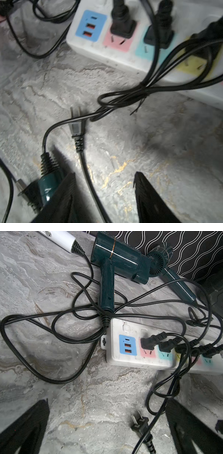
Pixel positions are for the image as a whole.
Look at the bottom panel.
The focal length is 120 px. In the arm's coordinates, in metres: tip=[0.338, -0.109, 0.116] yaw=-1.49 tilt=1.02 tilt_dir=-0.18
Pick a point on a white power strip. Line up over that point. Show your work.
White power strip: at (125, 360)
Spot straight below the gripper: (79, 408)
Gap right in the image ≈ 0.061 m
Gap up in the image ≈ 0.064 m
Image right, in the arm's axes = (cos(yaw), sin(yaw)) = (cos(-1.49), sin(-1.49)) = (0.081, -0.997)
Image up, in the arm's axes = (-sin(yaw), cos(yaw)) = (0.997, 0.081)
Move = gap right × image right + gap up × image up = 0.061 × (0.081, -0.997) + 0.064 × (0.997, 0.081) = (0.069, -0.056) m
New position = tip + move = (0.338, -0.109) + (0.069, -0.056) = (0.407, -0.165) m
Length of the move = √(0.069² + (-0.056)²) = 0.089 m
Lined up before the move (within 0.02 m)? 0.089 ≥ 0.02, so no
